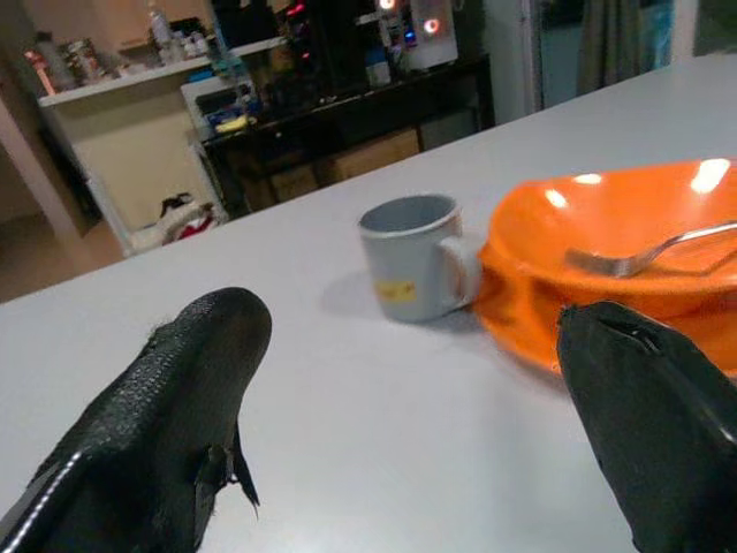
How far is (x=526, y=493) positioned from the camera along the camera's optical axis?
0.221 metres

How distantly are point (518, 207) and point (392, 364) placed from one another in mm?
159

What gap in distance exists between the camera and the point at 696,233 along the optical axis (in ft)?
1.019

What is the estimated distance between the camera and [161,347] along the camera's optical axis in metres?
0.072

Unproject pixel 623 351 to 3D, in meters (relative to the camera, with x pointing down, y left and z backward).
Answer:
(0.012, -0.041, -0.077)

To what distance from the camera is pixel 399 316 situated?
36.2 centimetres

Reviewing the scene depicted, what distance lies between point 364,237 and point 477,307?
9.5 cm

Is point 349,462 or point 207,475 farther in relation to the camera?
point 349,462

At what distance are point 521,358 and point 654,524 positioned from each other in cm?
23.6

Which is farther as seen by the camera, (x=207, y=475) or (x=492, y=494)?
(x=492, y=494)

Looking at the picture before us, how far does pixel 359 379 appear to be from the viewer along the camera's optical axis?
1.061 feet

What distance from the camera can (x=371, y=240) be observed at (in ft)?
1.108

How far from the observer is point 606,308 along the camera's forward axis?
8.7 centimetres

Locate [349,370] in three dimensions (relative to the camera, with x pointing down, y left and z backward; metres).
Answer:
(0.066, 0.016, -0.335)

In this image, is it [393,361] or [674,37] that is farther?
[674,37]

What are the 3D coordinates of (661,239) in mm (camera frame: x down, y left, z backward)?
(-27, -208, -337)

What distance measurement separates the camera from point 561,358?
10.3 centimetres

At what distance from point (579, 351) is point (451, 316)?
0.264 metres

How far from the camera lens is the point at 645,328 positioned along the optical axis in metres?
0.076

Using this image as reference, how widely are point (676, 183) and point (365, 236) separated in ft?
0.761

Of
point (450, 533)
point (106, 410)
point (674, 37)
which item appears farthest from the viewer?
point (674, 37)

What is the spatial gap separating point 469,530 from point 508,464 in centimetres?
4.0

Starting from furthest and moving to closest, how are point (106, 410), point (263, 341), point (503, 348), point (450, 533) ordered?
point (503, 348), point (450, 533), point (263, 341), point (106, 410)
